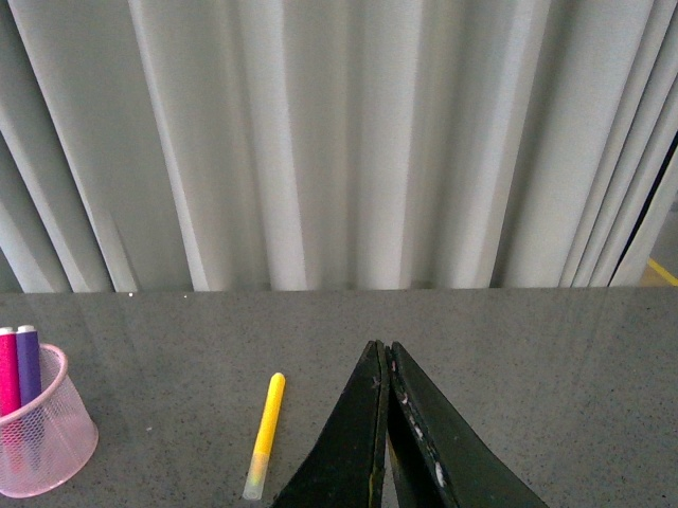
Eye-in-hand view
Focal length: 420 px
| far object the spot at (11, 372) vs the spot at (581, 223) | spot at (581, 223) |
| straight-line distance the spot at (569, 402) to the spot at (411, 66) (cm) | 39.3 |
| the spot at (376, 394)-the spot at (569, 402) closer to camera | spot at (376, 394) |
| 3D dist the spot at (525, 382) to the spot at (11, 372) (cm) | 49.4 |
